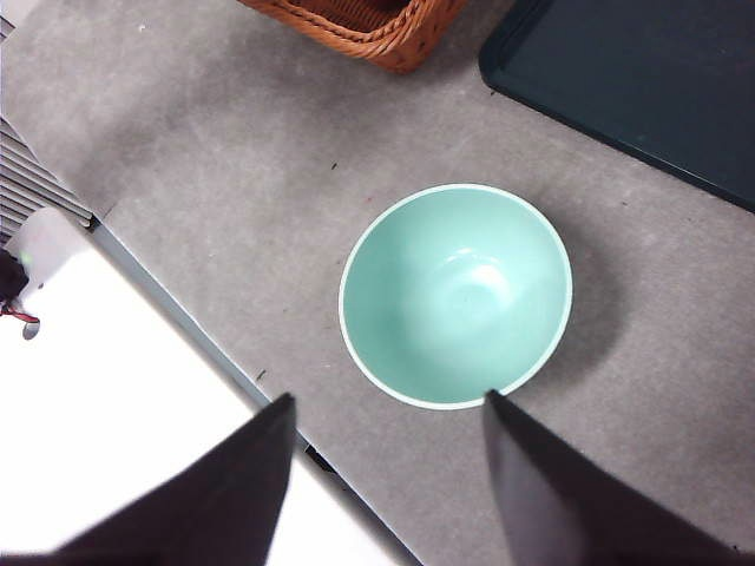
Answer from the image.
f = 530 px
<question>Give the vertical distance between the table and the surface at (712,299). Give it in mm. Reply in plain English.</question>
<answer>It's 0 mm up.</answer>
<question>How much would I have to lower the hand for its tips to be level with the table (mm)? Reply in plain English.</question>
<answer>The drop is 187 mm.</answer>
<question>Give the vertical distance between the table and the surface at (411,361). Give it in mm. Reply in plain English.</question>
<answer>Its height is 22 mm.</answer>
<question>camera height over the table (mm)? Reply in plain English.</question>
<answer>It's 306 mm up.</answer>
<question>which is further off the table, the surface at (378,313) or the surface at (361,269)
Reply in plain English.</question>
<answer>It's the surface at (361,269).</answer>
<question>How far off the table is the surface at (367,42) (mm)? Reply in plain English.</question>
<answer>It's 61 mm up.</answer>
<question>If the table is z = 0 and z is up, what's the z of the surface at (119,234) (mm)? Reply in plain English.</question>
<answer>It's 0 mm up.</answer>
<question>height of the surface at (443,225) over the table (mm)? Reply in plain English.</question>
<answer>It's 26 mm up.</answer>
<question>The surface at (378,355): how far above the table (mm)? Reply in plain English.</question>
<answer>It's 38 mm up.</answer>
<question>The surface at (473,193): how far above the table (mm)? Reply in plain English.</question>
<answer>Its height is 44 mm.</answer>
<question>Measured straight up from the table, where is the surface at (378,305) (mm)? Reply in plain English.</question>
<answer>It's 29 mm up.</answer>
